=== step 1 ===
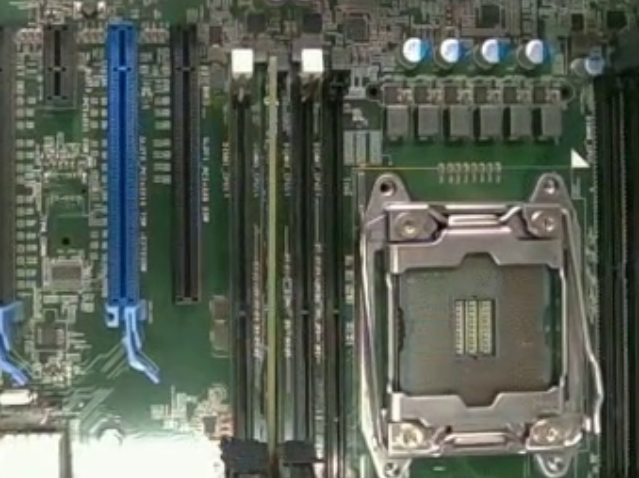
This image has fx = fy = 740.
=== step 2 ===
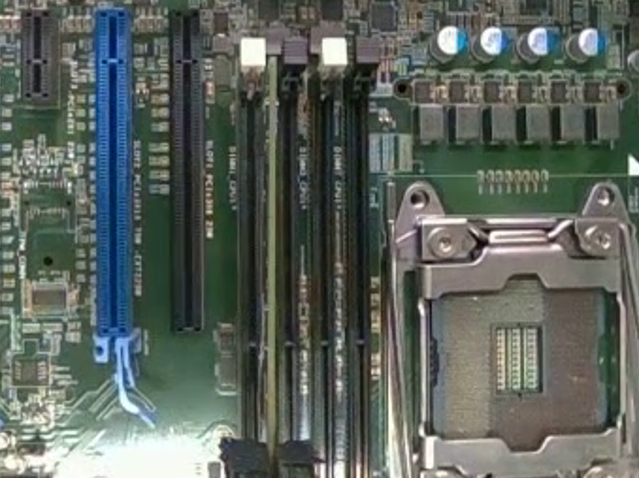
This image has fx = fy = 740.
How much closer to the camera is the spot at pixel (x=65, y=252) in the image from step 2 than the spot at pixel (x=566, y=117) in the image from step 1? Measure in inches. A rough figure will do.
2 inches

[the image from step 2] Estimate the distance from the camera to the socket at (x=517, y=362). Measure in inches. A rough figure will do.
around 9 inches

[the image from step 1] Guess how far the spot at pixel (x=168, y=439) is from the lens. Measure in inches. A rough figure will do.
around 10 inches

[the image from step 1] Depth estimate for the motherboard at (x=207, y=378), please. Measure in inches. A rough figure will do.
around 10 inches

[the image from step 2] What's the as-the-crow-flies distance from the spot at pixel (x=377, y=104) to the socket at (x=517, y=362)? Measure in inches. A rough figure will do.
around 3 inches

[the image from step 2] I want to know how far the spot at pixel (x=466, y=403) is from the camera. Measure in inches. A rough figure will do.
around 9 inches

